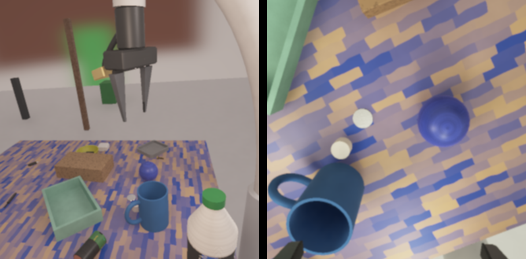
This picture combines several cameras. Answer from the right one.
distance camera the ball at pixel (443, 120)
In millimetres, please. The ball at pixel (443, 120) sits about 254 mm away.
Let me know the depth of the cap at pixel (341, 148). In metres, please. 0.305 m, roughly.
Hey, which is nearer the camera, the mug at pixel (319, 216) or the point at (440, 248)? Pretty sure it's the mug at pixel (319, 216).
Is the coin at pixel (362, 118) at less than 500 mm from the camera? Yes.
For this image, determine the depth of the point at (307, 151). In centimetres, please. 32.5 cm from the camera.
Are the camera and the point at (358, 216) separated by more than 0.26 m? Yes.
